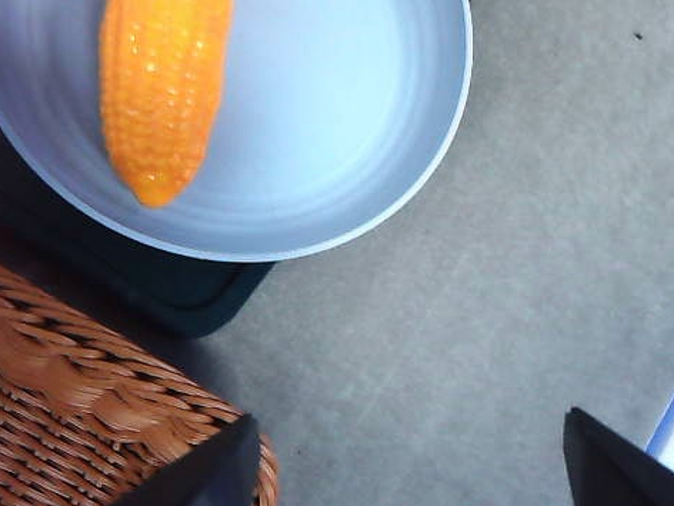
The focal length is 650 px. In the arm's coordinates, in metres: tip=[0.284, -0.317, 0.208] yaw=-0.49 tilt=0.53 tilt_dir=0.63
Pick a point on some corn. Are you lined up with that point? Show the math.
Corn: at (166, 22)
Spot straight below the gripper: (320, 382)
Error right in the image ≈ -0.066 m
Error up in the image ≈ 0.143 m
Image right, in the arm's axes = (cos(yaw), sin(yaw)) = (cos(-0.49), sin(-0.49)) = (0.882, -0.471)
Image up, in the arm's axes = (-sin(yaw), cos(yaw)) = (0.471, 0.882)
Move = error right × image right + error up × image up = -0.066 × (0.882, -0.471) + 0.143 × (0.471, 0.882) = (0.009, 0.157) m
Goal = tip + move = (0.284, -0.317) + (0.009, 0.157) = (0.293, -0.160) m
Length of the move = √(0.009² + 0.157²) = 0.157 m
Lined up (within 0.02 m)? 0.157 ≥ 0.02, so no
